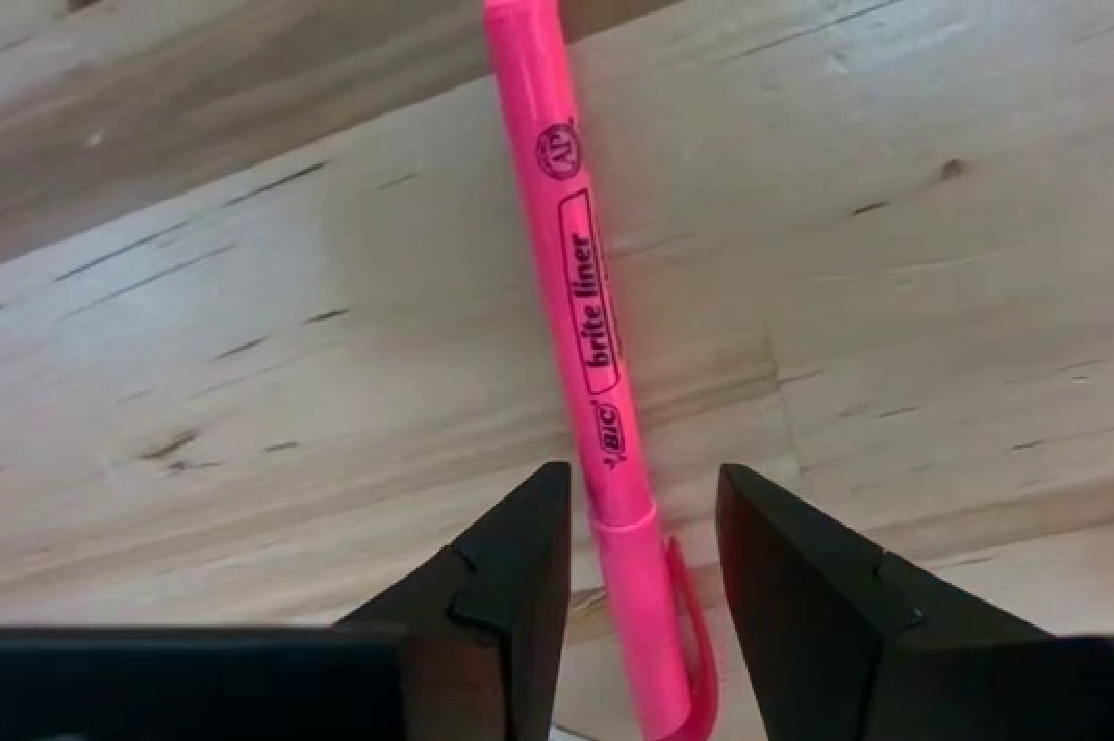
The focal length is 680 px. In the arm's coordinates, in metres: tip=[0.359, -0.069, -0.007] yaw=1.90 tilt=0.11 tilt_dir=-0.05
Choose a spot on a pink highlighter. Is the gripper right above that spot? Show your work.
Pink highlighter: pixel (675, 696)
Spot straight below the gripper: (656, 497)
Error right in the image ≈ 0.004 m
Error up in the image ≈ -0.035 m
Image right, in the arm's axes = (cos(yaw), sin(yaw)) = (cos(1.90), sin(1.90)) = (-0.323, 0.946)
Image up, in the arm's axes = (-sin(yaw), cos(yaw)) = (-0.946, -0.323)
Move = error right × image right + error up × image up = 0.004 × (-0.323, 0.946) + (-0.035) × (-0.946, -0.323) = (0.032, 0.015) m
New position = tip + move = (0.359, -0.069) + (0.032, 0.015) = (0.391, -0.054) m
Length of the move = √(0.032² + 0.015²) = 0.035 m
Lined up (within 0.02 m)? 0.035 ≥ 0.02, so no
